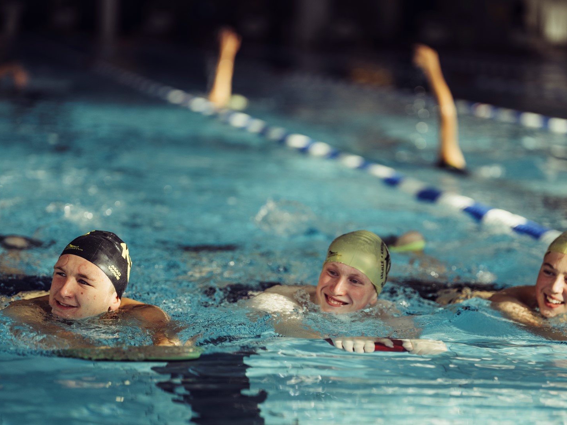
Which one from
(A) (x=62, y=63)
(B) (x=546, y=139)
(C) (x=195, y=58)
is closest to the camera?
(B) (x=546, y=139)

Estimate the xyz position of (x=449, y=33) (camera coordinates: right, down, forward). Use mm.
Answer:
(5589, -6042, 27001)

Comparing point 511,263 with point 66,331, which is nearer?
point 66,331

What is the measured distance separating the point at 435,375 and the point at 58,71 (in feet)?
49.0

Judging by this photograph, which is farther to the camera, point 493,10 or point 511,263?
point 493,10

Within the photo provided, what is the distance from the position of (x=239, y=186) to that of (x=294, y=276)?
2.62 metres

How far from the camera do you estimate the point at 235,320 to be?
3510mm

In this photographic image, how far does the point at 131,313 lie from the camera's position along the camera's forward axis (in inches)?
132

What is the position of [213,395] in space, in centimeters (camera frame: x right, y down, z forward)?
(-24, 62, 273)

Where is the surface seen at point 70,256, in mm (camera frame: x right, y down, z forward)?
(-831, 172, 3187)

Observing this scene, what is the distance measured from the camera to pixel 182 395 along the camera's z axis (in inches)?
107

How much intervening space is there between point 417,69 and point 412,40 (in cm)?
864

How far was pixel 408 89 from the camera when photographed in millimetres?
15492

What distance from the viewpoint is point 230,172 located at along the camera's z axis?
25.1 feet

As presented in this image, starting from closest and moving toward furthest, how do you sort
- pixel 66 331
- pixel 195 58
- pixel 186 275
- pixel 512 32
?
pixel 66 331 < pixel 186 275 < pixel 195 58 < pixel 512 32

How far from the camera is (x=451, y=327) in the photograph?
3.62 m

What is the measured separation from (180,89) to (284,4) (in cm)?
1862

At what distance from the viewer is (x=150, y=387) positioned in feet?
9.08

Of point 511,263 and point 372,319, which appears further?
point 511,263

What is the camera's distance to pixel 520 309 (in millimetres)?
3635

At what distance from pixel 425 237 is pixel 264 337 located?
8.44 feet

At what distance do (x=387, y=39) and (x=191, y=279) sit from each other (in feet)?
82.5

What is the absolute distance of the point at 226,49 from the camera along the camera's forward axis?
11.3 metres
